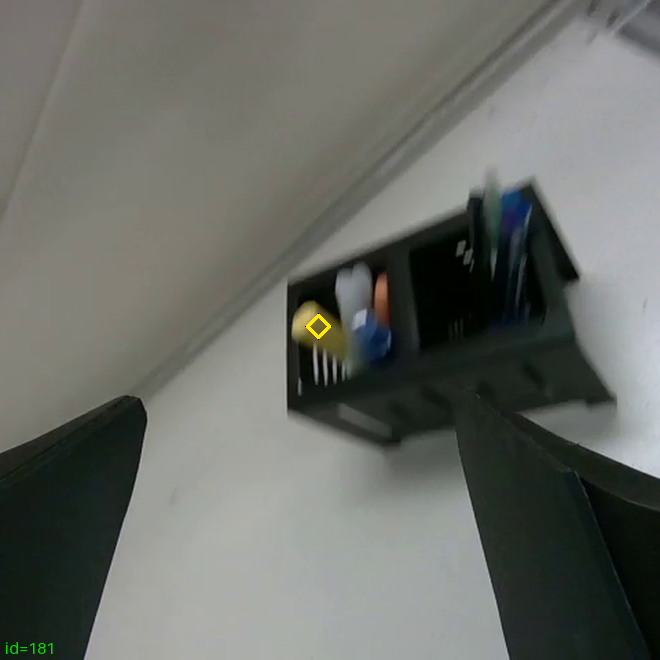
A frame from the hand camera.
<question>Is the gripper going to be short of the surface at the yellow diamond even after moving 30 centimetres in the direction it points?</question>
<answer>Nope</answer>
